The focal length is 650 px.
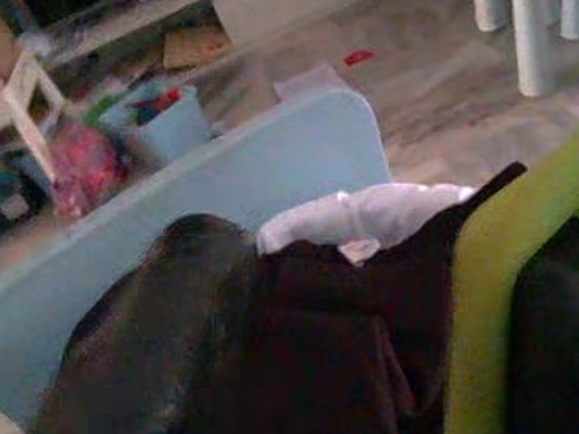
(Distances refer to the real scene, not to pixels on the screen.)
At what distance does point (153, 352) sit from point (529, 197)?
0.05 m

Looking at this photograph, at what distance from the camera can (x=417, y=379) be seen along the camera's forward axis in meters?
0.30

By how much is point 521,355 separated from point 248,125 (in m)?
0.47

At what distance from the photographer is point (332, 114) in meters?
0.54

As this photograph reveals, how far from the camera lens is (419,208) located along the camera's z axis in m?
0.44

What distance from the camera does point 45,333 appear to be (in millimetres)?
497

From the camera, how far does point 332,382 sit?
30.1 cm

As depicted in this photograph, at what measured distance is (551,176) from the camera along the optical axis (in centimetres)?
7.6

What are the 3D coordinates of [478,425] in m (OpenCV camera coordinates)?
(0.024, 0.027, 0.082)

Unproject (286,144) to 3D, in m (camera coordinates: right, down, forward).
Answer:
(-0.003, -0.060, 0.530)

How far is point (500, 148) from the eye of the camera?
136.7 centimetres

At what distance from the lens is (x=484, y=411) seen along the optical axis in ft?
0.27

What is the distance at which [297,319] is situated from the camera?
34.5 centimetres

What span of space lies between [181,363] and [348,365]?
252 millimetres

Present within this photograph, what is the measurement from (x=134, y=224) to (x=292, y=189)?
0.428 feet

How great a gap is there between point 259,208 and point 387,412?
271 millimetres

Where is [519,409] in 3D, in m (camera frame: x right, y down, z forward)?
(0.027, 0.022, 0.073)

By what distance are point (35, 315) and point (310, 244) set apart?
0.22 meters
